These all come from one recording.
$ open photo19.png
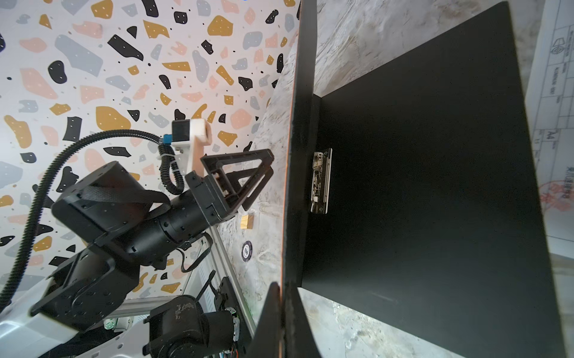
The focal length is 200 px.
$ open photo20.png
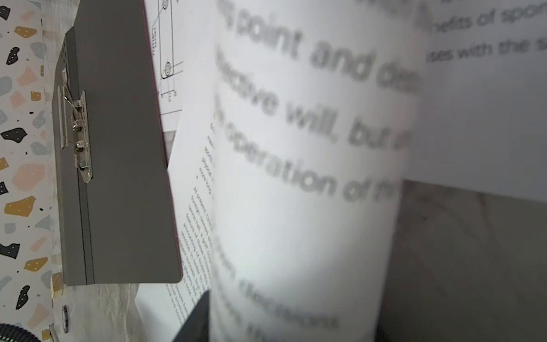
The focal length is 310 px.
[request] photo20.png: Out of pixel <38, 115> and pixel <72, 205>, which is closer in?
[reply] Pixel <72, 205>
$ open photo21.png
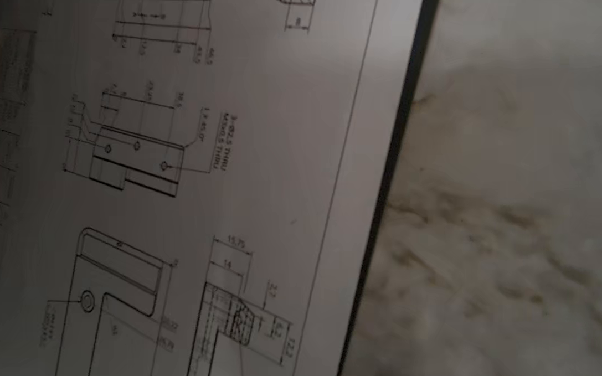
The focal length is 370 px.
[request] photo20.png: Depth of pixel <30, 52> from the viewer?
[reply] 28.4 in
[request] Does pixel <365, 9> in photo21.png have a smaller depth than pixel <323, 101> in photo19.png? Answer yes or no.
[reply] Yes
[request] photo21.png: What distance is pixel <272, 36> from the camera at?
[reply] 4.6 in
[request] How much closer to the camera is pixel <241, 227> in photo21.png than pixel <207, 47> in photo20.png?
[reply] 1.2 in
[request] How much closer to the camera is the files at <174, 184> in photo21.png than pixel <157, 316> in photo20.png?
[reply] 3.9 in
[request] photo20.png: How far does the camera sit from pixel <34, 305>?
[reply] 28.9 in
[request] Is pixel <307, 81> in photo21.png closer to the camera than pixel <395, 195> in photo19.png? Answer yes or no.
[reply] Yes
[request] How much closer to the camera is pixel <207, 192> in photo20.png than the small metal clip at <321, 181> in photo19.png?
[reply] 5.9 in
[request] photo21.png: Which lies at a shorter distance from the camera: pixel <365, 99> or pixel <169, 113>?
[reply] Pixel <365, 99>
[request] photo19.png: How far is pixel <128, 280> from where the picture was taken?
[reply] 9.0 in
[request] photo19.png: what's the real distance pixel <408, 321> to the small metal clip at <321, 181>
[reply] 7.1 in
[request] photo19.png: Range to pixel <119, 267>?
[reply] 8.8 in
